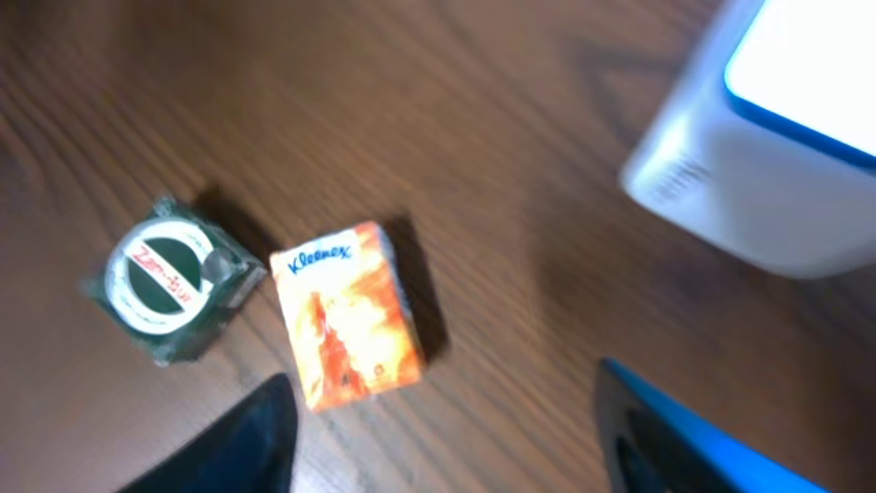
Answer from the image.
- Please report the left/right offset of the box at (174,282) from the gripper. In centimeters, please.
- Left: 12.5 centimeters.
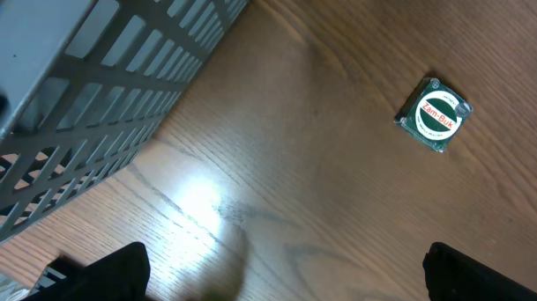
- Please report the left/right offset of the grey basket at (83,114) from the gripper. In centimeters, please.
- Left: 10.3 centimeters.
